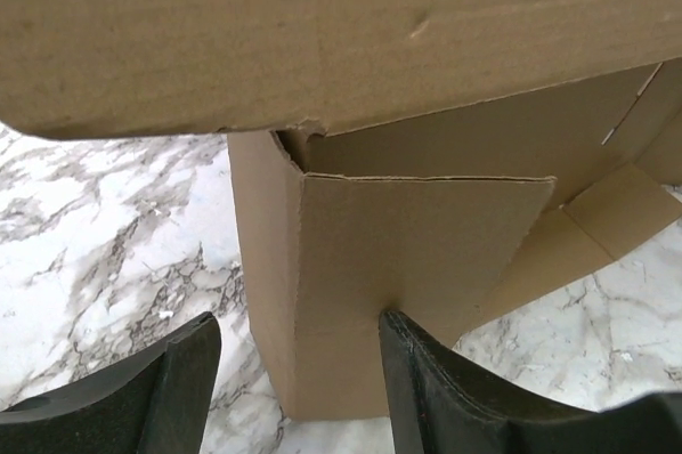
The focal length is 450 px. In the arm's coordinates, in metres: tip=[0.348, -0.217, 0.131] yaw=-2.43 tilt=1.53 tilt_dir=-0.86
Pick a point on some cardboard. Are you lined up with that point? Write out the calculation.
Cardboard: pixel (84, 61)
Spot straight below the gripper: (299, 321)
Error right in the picture ≈ -0.025 m
Error up in the picture ≈ -0.026 m (measured in the arm's xy plane; from this camera angle, the point appears above the landing spot)
Picture right, in the arm's axes = (cos(yaw), sin(yaw)) = (cos(-2.43), sin(-2.43)) = (-0.757, -0.653)
Picture up, in the arm's axes = (-sin(yaw), cos(yaw)) = (0.653, -0.757)
Move = error right × picture right + error up × picture up = -0.025 × (-0.757, -0.653) + (-0.026) × (0.653, -0.757) = (0.002, 0.036) m
New position = tip + move = (0.348, -0.217) + (0.002, 0.036) = (0.350, -0.181) m
Length of the move = √(0.002² + 0.036²) = 0.036 m
Lined up (within 0.02 m)? 0.036 ≥ 0.02, so no
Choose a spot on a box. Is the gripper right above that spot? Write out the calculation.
Box: pixel (409, 215)
Spot straight below the gripper: (299, 321)
Error right in the picture ≈ 0.028 m
Error up in the picture ≈ 0.003 m
Picture right, in the arm's axes = (cos(yaw), sin(yaw)) = (cos(-2.43), sin(-2.43)) = (-0.757, -0.653)
Picture up, in the arm's axes = (-sin(yaw), cos(yaw)) = (0.653, -0.757)
Move = error right × picture right + error up × picture up = 0.028 × (-0.757, -0.653) + 0.003 × (0.653, -0.757) = (-0.019, -0.021) m
New position = tip + move = (0.348, -0.217) + (-0.019, -0.021) = (0.329, -0.238) m
Length of the move = √((-0.019)² + (-0.021)²) = 0.028 m
Lined up (within 0.02 m)? 0.028 ≥ 0.02, so no
